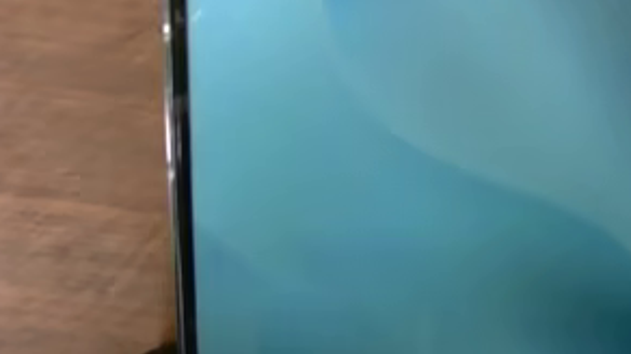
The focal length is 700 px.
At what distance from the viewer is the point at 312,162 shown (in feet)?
0.27

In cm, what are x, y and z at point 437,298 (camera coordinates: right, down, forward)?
(1.5, 1.5, 8.8)

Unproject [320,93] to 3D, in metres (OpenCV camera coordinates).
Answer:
(0.001, -0.009, 0.079)

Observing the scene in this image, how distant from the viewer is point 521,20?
0.239 ft

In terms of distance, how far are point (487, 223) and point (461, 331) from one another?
16 mm

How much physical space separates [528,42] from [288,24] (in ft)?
0.09

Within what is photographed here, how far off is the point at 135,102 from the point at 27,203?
0.02m

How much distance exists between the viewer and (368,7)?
0.07 metres

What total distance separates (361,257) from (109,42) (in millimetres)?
38

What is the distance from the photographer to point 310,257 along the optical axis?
0.09 metres

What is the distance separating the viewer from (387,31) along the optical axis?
75mm

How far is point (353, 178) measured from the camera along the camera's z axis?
0.08 meters

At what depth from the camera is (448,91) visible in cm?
7.7

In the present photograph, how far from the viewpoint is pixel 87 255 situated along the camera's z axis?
0.317ft

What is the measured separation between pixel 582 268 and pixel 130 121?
0.06 m

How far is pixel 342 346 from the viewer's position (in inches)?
3.65

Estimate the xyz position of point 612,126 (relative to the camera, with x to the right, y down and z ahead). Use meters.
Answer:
(0.034, -0.006, 0.077)

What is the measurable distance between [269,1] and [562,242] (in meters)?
0.04
